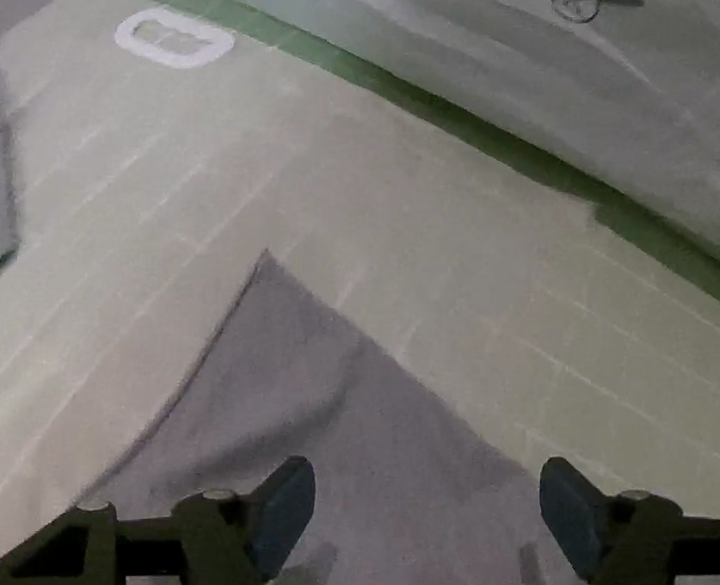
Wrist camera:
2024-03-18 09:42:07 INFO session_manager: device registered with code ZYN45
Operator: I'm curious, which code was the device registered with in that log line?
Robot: ZYN45
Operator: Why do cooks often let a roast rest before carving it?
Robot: Resting helps the meat hold on to its juices when it is cut.
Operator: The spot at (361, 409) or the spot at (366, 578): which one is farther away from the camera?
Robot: The spot at (361, 409)
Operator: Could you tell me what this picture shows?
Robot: A gripper's two dark fingers are over a grey cloth lying on a pale surface with a grid of faint lines, with a white ring-shaped object and a green strip farther back.
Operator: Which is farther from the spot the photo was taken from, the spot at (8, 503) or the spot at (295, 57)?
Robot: The spot at (295, 57)
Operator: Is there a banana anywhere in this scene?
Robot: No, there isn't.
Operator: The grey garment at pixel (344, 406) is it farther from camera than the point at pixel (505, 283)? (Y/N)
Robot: N
